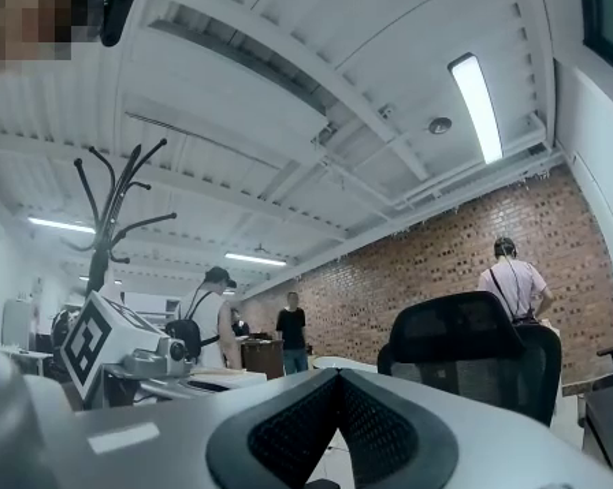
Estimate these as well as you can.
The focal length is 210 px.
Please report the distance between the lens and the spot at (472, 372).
~34.2cm.
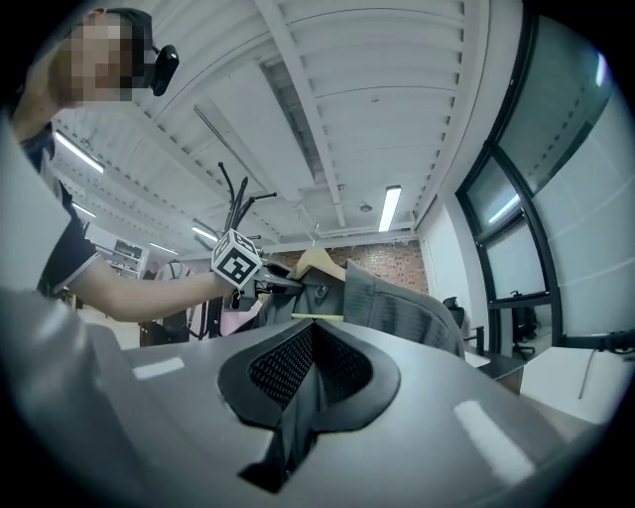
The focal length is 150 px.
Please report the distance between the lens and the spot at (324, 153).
~153.2cm.
